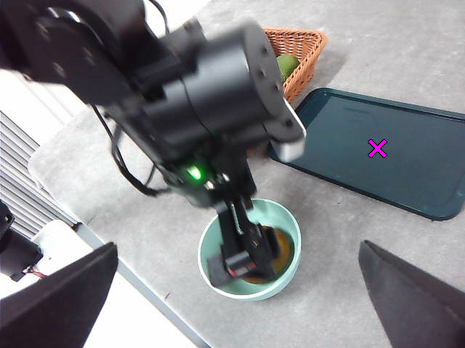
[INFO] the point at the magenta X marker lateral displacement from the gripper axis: 18.8 centimeters right.
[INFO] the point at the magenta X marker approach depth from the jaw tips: 32.3 centimeters.
